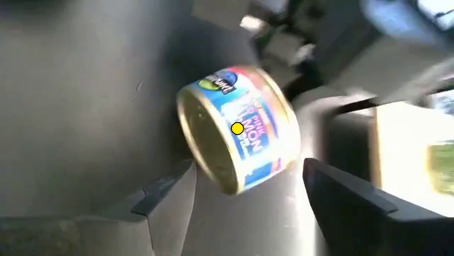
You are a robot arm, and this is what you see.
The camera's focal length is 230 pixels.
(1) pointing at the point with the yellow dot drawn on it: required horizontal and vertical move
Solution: left 7mm, up 14mm
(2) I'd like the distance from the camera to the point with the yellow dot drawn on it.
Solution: 120mm
